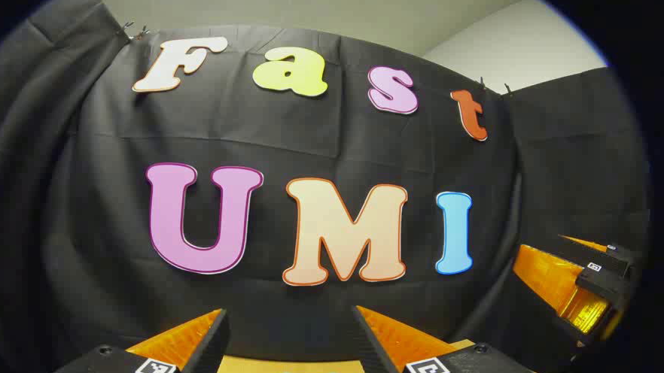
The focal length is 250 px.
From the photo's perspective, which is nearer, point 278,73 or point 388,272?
point 388,272

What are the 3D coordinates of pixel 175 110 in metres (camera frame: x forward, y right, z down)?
(0.562, -0.443, -0.266)

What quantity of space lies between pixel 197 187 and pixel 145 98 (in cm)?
41.9

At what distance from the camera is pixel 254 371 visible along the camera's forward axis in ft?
1.392

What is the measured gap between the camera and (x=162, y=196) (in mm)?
493

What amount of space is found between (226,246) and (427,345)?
517mm

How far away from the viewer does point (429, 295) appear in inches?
23.31

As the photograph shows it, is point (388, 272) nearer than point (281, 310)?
No

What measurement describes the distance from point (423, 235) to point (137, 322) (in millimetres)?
873

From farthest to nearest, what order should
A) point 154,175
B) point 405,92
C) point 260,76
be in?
point 405,92 > point 260,76 > point 154,175

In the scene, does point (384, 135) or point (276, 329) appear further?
point (384, 135)

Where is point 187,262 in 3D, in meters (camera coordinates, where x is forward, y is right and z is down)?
(0.478, -0.346, 0.206)

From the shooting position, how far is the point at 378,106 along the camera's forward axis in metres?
0.745

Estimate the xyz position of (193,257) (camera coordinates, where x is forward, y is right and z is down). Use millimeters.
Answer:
(484, -328, 192)

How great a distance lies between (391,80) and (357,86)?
16.5cm

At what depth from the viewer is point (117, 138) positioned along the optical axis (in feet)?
1.597

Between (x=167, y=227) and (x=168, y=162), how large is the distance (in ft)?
0.643

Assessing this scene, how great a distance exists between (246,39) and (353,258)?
0.944 m

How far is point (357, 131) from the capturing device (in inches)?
27.19

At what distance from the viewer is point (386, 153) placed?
68.1 centimetres

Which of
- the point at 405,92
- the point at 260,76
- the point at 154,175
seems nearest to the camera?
the point at 154,175

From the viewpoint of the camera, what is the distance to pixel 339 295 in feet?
1.781

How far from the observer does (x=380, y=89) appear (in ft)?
2.547
